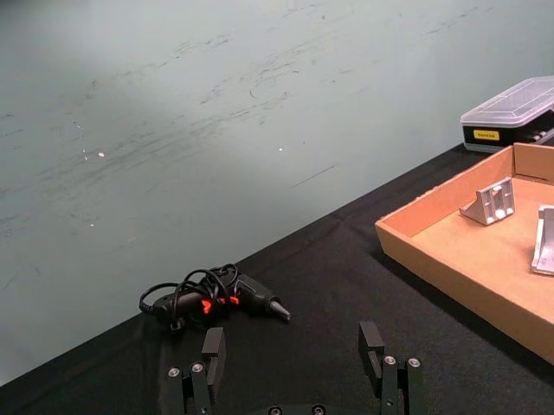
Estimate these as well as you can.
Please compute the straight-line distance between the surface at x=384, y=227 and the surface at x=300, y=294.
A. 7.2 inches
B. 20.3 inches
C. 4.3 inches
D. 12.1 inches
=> C. 4.3 inches
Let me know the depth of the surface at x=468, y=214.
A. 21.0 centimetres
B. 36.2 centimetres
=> B. 36.2 centimetres
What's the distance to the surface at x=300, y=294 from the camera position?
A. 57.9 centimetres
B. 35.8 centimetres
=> B. 35.8 centimetres
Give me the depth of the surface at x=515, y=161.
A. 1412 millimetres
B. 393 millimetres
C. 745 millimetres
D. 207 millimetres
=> B. 393 millimetres
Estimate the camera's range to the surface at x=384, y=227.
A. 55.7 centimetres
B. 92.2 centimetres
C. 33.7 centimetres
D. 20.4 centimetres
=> C. 33.7 centimetres
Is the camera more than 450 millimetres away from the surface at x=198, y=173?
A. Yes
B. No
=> A. Yes
